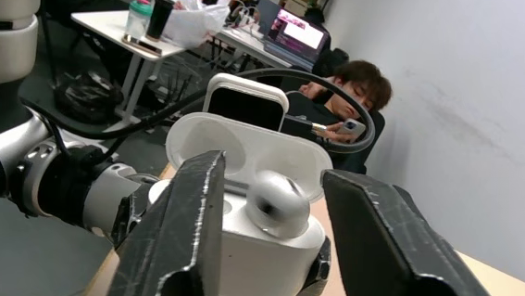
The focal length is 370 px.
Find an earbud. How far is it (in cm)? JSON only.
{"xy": [276, 202], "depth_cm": 13.0}
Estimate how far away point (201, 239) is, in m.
0.061
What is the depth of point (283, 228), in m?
0.129
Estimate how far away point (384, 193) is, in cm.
7.4
